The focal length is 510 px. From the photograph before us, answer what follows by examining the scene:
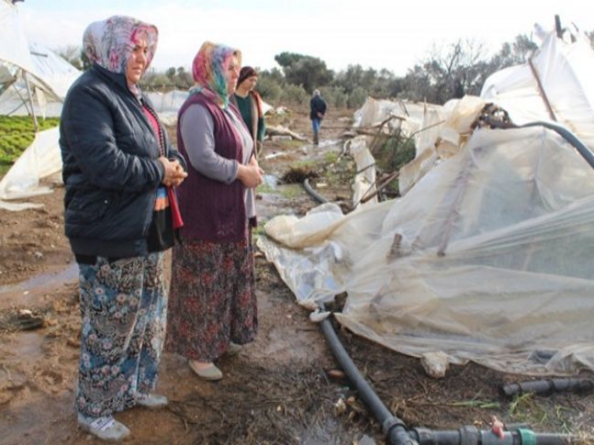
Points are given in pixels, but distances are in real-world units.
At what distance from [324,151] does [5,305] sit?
9301 millimetres

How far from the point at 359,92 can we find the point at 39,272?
78.7 ft

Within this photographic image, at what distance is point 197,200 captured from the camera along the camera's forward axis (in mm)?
2530

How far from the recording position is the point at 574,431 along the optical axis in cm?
234

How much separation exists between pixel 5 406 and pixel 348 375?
1718 millimetres

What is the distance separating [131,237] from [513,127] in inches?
104

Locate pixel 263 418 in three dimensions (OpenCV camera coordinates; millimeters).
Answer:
(-165, 959, 2495)

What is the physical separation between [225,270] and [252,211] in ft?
1.19

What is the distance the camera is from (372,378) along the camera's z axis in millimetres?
2827

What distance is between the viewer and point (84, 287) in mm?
2086

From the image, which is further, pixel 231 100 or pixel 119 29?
pixel 231 100

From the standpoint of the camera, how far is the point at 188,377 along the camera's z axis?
2794mm

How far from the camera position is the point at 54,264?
455 centimetres

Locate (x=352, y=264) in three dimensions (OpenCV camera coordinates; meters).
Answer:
(0.43, 0.33, 3.99)

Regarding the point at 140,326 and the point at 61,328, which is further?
the point at 61,328

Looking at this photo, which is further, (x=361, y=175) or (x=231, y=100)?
(x=361, y=175)

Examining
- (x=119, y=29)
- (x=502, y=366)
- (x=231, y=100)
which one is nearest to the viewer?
(x=119, y=29)

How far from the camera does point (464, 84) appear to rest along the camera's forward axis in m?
19.9

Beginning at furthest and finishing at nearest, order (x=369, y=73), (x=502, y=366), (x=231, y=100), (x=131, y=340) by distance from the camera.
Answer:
1. (x=369, y=73)
2. (x=231, y=100)
3. (x=502, y=366)
4. (x=131, y=340)

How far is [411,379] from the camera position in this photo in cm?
280

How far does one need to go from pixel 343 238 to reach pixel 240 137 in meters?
1.94

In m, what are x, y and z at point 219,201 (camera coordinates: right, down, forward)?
(-0.38, -0.10, 2.54)

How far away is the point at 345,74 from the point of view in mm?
32025
